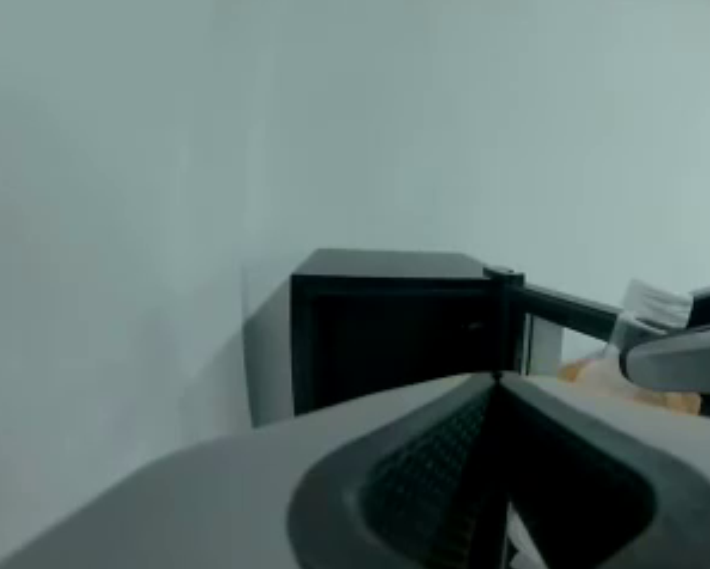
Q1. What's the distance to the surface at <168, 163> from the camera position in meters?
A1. Roughly 0.755 m.

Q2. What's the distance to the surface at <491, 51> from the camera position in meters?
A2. Roughly 0.802 m.

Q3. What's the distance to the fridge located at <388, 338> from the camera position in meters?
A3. Roughly 0.666 m.

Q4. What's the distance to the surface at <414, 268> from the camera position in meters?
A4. Roughly 0.692 m.

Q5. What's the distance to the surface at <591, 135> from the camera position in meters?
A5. Roughly 0.830 m.

